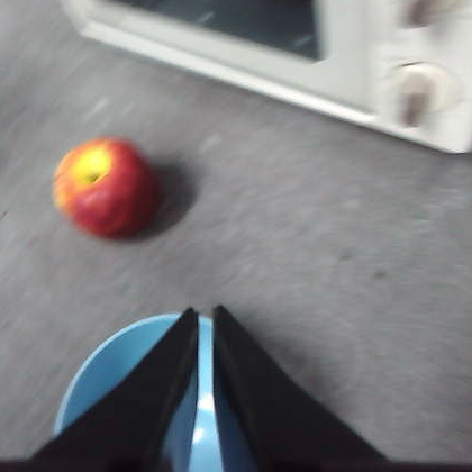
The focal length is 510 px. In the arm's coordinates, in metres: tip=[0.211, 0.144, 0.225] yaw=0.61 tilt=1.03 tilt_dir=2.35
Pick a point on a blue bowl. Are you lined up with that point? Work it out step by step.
Blue bowl: at (120, 353)
Going straight down, the gripper lands at: (299, 466)
Offset right in the image ≈ -0.093 m
Offset up in the image ≈ 0.054 m
Image right, in the arm's axes = (cos(yaw), sin(yaw)) = (cos(0.61), sin(0.61)) = (0.820, 0.573)
Image up, in the arm's axes = (-sin(yaw), cos(yaw)) = (-0.573, 0.820)
Move = offset right * image right + offset up * image up = -0.093 * (0.820, 0.573) + 0.054 * (-0.573, 0.820) = (-0.107, -0.009) m
New position = tip + move = (0.211, 0.144) + (-0.107, -0.009) = (0.104, 0.135) m
Length of the move = sqrt((-0.107)^2 + (-0.009)^2) = 0.107 m
Lined up (within 0.02 m)? 0.107 >= 0.02, so no
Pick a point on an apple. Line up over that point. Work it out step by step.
Apple: at (106, 190)
Going straight down, the gripper lands at: (299, 466)
Offset right in the image ≈ -0.105 m
Offset up in the image ≈ 0.159 m
Image right, in the arm's axes = (cos(yaw), sin(yaw)) = (cos(0.61), sin(0.61)) = (0.820, 0.573)
Image up, in the arm's axes = (-sin(yaw), cos(yaw)) = (-0.573, 0.820)
Move = offset right * image right + offset up * image up = -0.105 * (0.820, 0.573) + 0.159 * (-0.573, 0.820) = (-0.177, 0.070) m
New position = tip + move = (0.211, 0.144) + (-0.177, 0.070) = (0.034, 0.214) m
Length of the move = sqrt((-0.177)^2 + 0.070^2) = 0.190 m
Lined up before moving (within 0.02 m)? 0.190 >= 0.02, so no
